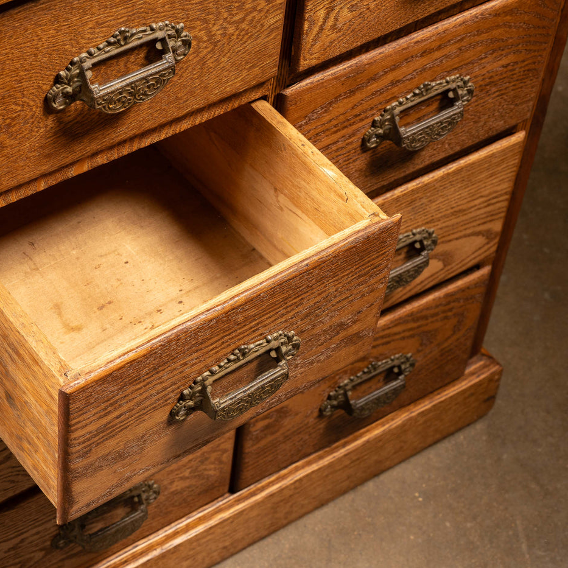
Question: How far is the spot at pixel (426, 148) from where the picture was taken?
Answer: 1.107 metres

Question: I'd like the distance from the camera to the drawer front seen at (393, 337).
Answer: 1.241 metres

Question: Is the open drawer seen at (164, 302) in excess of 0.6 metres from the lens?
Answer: yes

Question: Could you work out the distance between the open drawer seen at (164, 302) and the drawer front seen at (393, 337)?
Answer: 0.275 metres

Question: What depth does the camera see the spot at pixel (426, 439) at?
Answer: 1.375 metres

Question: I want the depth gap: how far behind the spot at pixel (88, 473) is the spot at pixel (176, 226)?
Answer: 0.161 metres

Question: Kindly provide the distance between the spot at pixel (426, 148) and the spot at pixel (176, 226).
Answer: 0.174 metres

